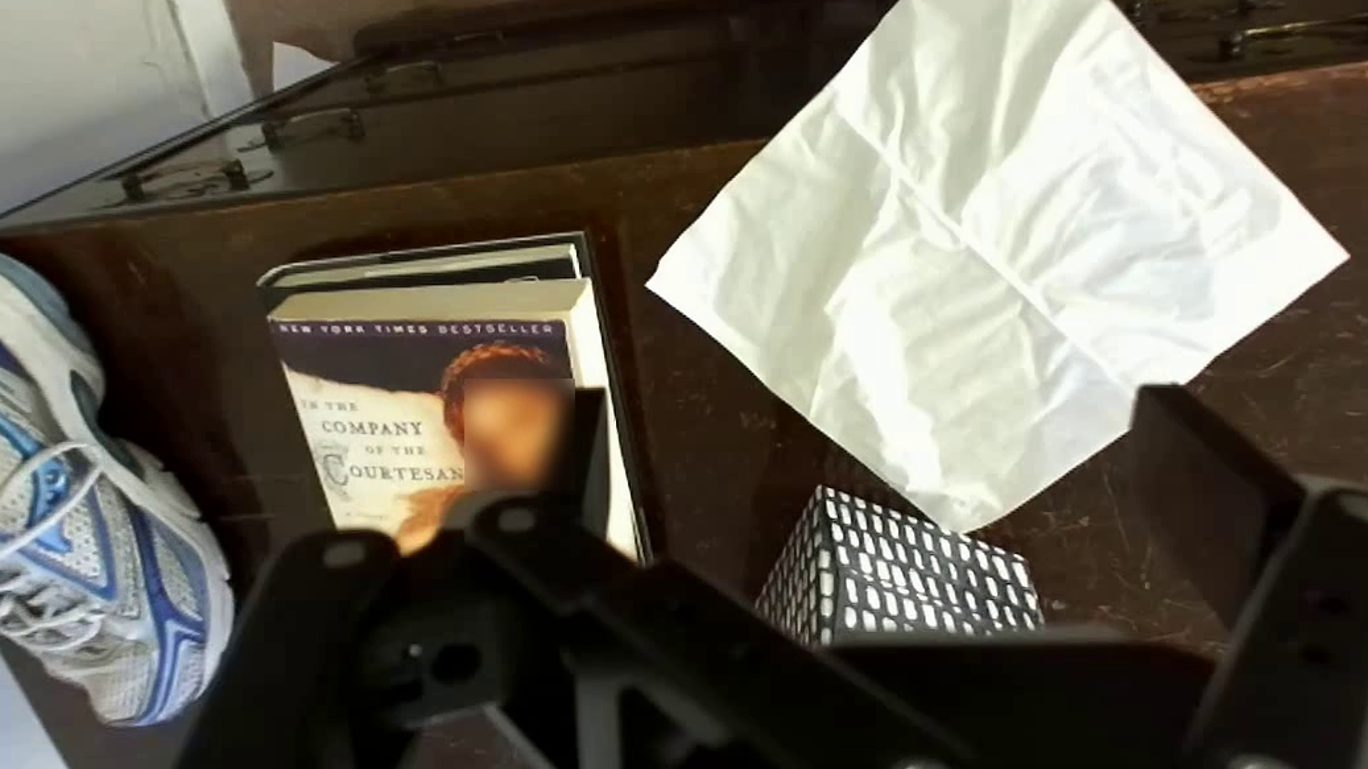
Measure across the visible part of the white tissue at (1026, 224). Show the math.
Actual size ~ 20.3 cm
Edge pixels: (822, 429), (1176, 75)
Size in pixels = sqrt((1176 - 822)**2 + (429 - 75)**2) = 501 px
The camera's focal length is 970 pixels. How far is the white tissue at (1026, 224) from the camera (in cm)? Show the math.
Distance = focal length * actual size / size in pixels = 970 * 20.3 / 501 = 39.3 cm
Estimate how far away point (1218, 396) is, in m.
0.432
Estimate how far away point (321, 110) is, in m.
0.723
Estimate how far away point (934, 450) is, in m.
0.439
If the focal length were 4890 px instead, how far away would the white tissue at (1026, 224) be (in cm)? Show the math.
Distance = focal length * actual size / size in pixels = 4890 * 20.3 / 501 = 198.1 cm
